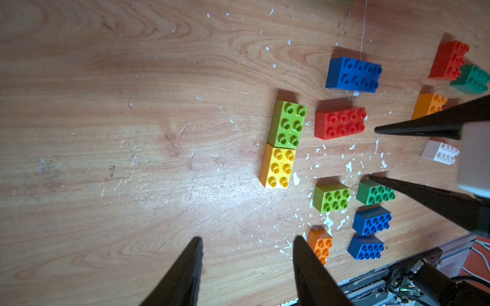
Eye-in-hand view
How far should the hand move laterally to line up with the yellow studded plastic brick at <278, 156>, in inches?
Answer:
right: 1.4
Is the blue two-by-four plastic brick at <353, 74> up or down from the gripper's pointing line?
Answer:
up
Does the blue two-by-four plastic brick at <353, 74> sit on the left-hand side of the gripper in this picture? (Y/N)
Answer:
N
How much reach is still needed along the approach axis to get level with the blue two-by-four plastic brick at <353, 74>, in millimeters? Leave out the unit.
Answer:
159
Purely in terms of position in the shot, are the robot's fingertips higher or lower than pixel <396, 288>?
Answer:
higher
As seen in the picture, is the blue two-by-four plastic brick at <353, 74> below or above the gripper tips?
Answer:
above
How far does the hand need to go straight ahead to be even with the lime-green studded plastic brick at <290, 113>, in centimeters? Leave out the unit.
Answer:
12.4
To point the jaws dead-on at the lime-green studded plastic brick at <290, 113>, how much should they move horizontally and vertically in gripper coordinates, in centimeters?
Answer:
right: 4.8 / up: 3.5
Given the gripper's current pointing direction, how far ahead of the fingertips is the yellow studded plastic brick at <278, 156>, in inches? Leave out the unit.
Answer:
4.4
